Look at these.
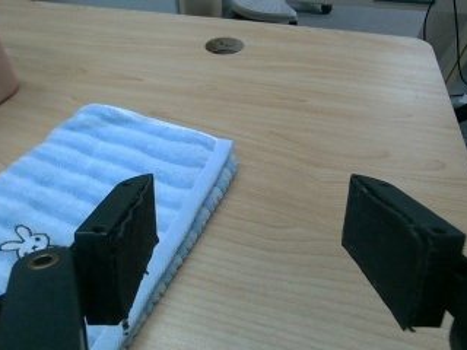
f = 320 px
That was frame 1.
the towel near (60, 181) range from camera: 0.218 meters
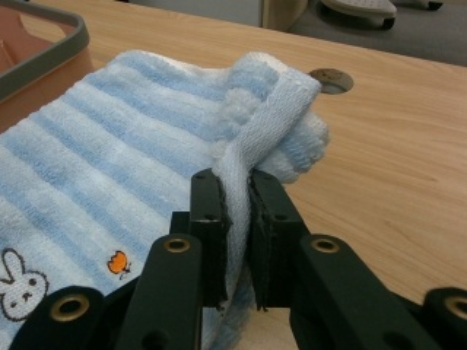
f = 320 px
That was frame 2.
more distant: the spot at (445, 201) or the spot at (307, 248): the spot at (445, 201)
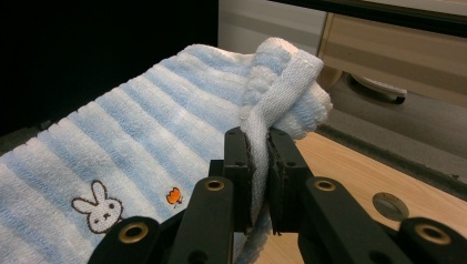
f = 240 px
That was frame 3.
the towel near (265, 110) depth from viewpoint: 0.111 meters
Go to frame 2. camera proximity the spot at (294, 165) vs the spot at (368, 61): the spot at (294, 165)
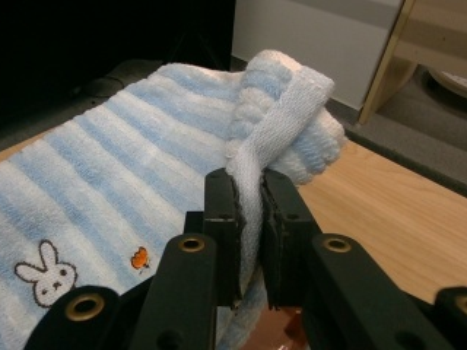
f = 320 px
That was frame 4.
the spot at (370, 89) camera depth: 1.288 meters
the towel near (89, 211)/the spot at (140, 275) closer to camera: the spot at (140, 275)
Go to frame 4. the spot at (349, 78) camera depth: 1.294 meters
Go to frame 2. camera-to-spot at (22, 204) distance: 0.122 meters
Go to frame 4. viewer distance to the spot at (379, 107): 1.459 meters
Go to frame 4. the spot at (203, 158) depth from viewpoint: 0.152 meters
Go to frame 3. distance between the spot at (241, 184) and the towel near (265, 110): 0.044 meters
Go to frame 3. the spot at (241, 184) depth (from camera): 0.079 meters
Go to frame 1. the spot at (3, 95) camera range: 0.311 meters
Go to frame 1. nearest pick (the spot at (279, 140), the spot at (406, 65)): the spot at (279, 140)
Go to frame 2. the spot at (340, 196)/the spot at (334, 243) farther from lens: the spot at (340, 196)
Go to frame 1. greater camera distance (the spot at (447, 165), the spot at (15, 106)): the spot at (15, 106)
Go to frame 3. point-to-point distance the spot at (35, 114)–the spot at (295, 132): 1.469 meters
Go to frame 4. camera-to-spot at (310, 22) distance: 1.255 meters
